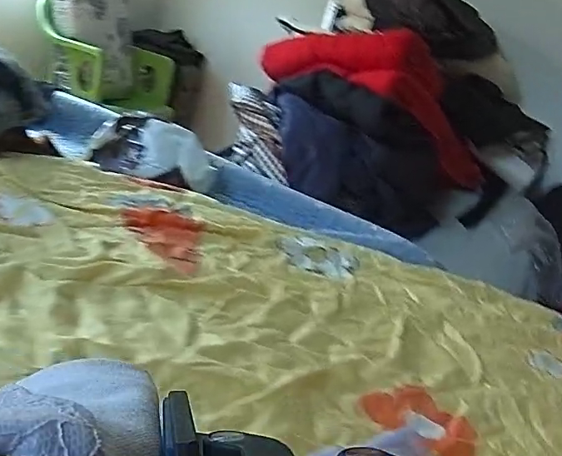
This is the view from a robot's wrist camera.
How far from the camera would you say point x=480, y=184 is? Roughly is fine. Don't use digits. Answer: One hundred seventy-nine centimetres
How far off is point x=533, y=409 from whoever took this picture? Roughly is fine. Don't use digits. Answer: Fifty-one centimetres
How much distance separates the camera from point x=430, y=142? Roughly is fine. Don't use digits. Answer: One hundred sixty-five centimetres
Depth of point x=471, y=103 from the viewer? Roughly is fine. Don't use digits. Answer: One hundred seventy-three centimetres
quick check: point x=263, y=300 or point x=205, y=124 closer to cam? Answer: Point x=263, y=300
If I'm looking through this camera, how far away is point x=263, y=337? Roughly is fine. Don't use digits. Answer: Forty-eight centimetres
What is the direct line distance between point x=480, y=184 and point x=471, y=103? Roughly is fine. Don't use digits. Answer: Twenty-four centimetres
